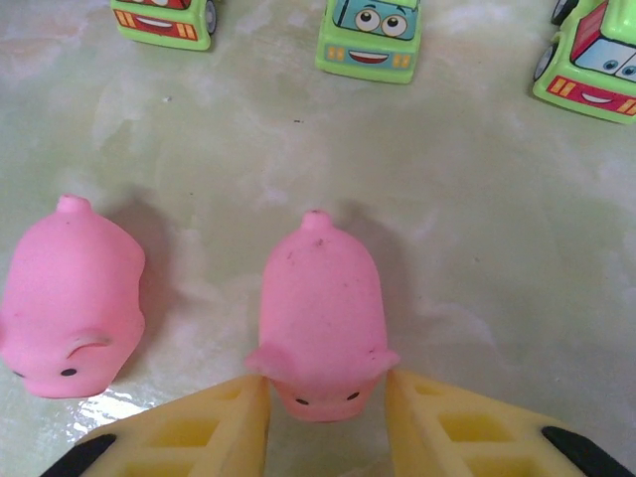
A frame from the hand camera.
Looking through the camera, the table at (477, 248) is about 11.0 cm away.
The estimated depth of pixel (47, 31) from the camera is 13.2 cm.
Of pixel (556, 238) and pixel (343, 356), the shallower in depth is pixel (343, 356).
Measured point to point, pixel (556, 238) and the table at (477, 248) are 2.3 cm apart.
